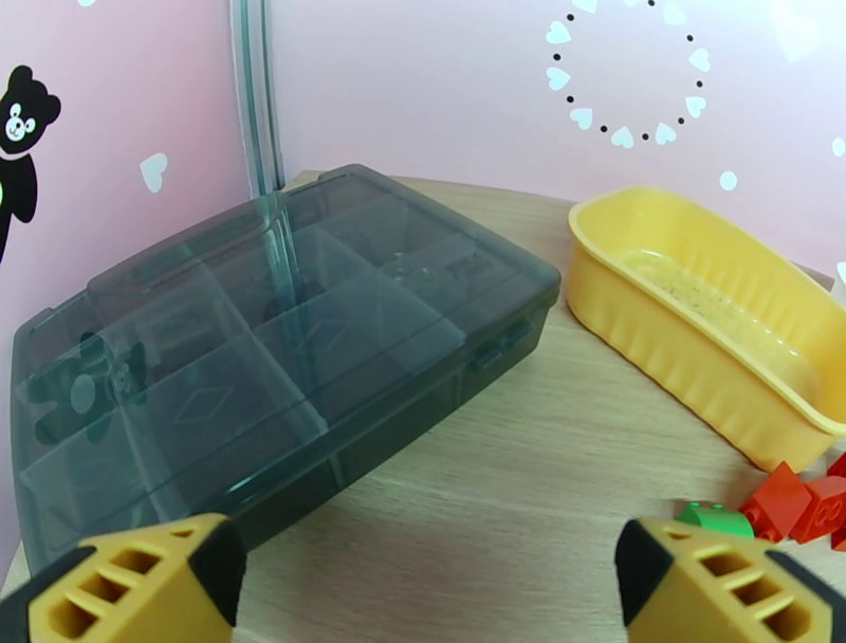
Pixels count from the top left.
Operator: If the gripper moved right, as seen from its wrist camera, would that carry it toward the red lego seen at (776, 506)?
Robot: yes
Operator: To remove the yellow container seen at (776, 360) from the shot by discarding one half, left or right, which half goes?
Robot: right
